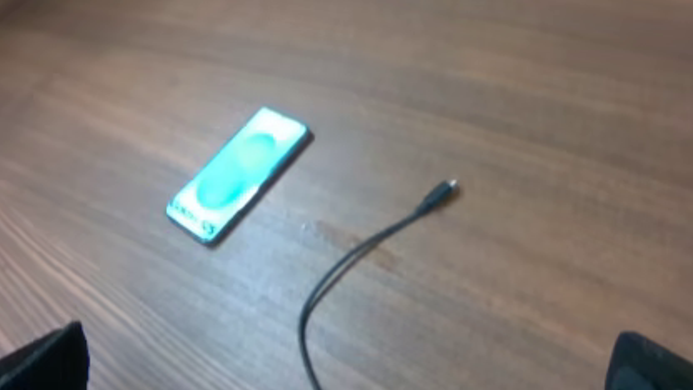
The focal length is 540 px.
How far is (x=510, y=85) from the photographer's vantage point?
0.492 metres

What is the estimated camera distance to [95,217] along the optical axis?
1.734ft

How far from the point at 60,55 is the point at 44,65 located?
25 millimetres

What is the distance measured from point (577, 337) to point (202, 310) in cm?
27.8

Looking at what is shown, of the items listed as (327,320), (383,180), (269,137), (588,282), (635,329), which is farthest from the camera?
(269,137)

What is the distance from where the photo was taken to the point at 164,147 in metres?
0.562

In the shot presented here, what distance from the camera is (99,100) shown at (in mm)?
641

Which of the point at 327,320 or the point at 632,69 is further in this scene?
the point at 632,69

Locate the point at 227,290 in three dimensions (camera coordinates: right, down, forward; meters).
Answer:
(-0.096, 0.077, 0.444)

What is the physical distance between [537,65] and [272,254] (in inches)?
11.73

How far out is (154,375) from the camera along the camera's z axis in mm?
418

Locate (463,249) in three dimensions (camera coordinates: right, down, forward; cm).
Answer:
(8.9, 4.0, 41.2)

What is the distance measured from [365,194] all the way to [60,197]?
1.068 feet

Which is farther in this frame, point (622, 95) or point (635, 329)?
point (622, 95)

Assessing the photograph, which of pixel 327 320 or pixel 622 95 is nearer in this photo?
pixel 327 320

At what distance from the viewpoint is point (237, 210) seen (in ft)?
1.574

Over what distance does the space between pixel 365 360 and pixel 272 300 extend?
0.090 m

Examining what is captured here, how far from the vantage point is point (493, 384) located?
0.354 metres

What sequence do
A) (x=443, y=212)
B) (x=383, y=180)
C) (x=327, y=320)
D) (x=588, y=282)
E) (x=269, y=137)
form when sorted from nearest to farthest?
(x=588, y=282) → (x=327, y=320) → (x=443, y=212) → (x=383, y=180) → (x=269, y=137)

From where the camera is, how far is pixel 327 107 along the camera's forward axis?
0.537m

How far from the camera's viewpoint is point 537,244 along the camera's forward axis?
0.399 meters

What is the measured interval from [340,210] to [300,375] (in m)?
0.137

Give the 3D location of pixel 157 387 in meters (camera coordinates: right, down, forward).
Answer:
(-0.141, 0.143, 0.412)
